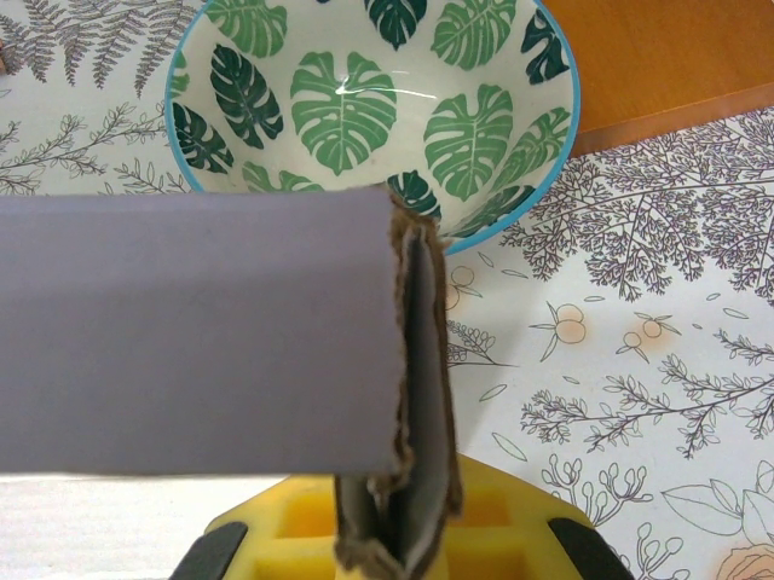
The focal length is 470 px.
Query: Give me the depth of the leaf-patterned bowl at [362, 109]. Answer in cm.
Result: 18.8
Query: right of the claw: the leaf-patterned bowl at [362, 109]?
Result: no
Query: End effector frame, image vertical: up or down toward the leaf-patterned bowl at [362, 109]?
Result: up
